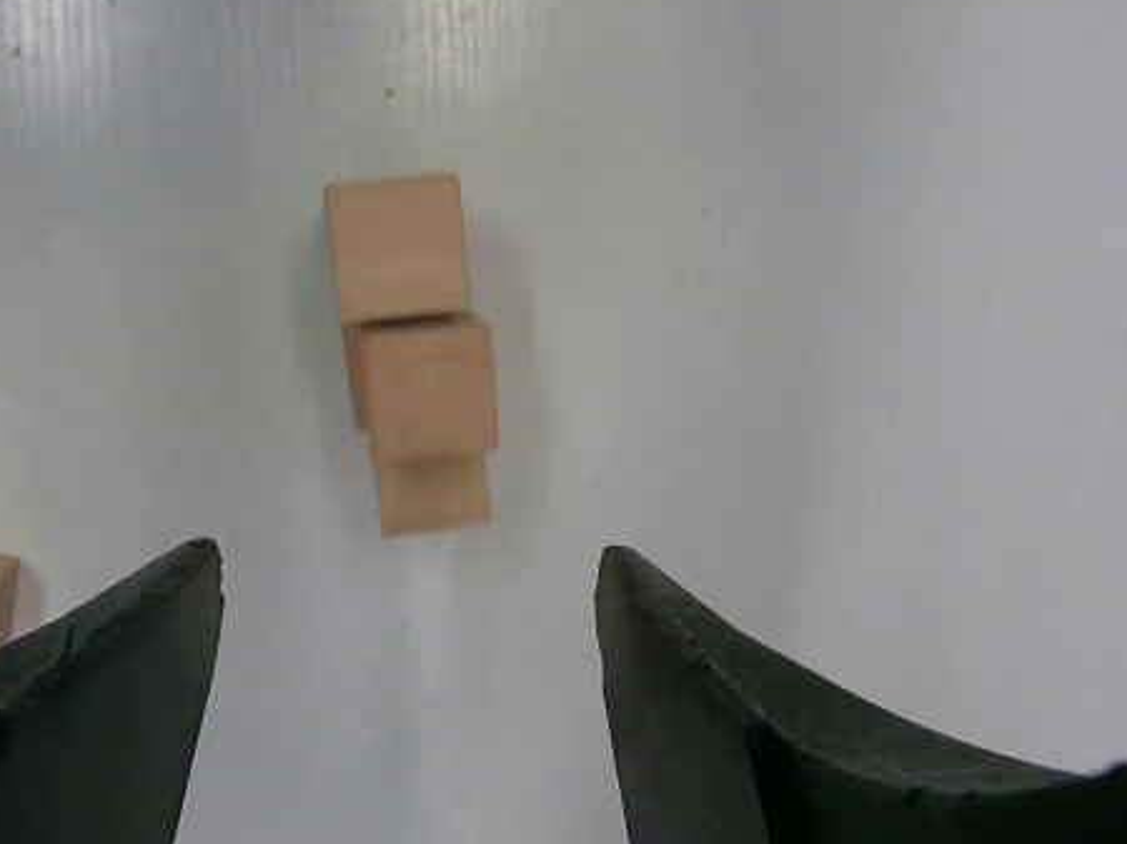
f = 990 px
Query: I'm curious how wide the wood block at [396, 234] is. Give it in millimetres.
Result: 29
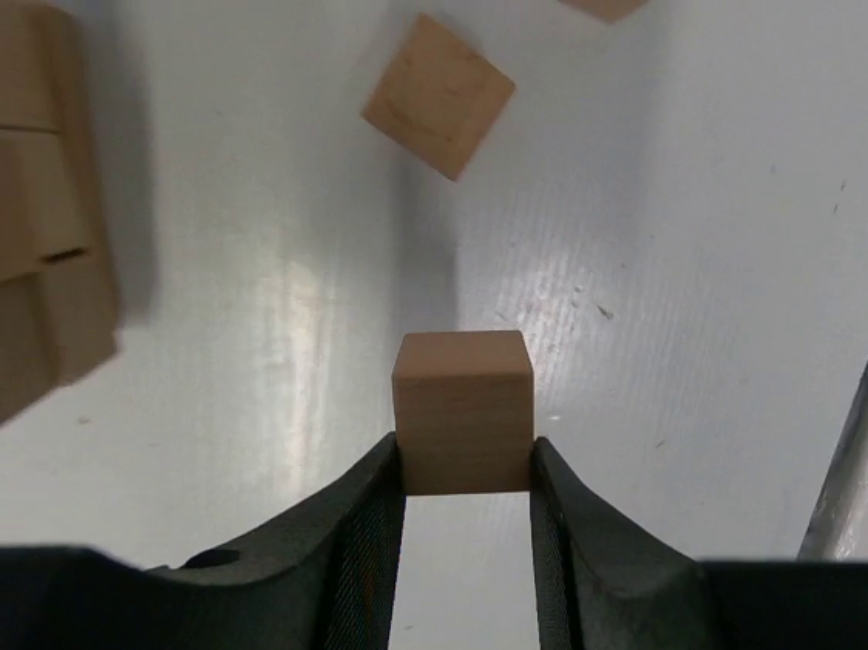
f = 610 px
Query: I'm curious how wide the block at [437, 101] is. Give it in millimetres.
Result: 29
